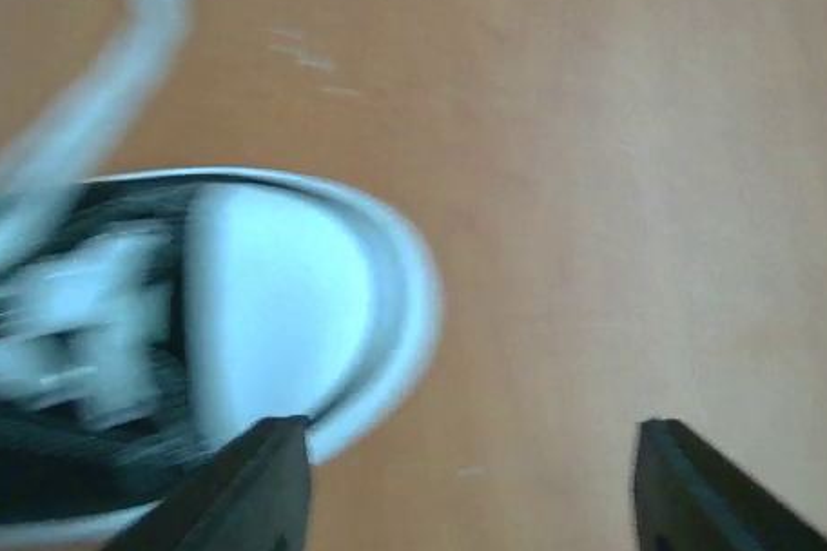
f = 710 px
L/R of the shoe @ (x=198, y=303) w.r.t. gripper = left
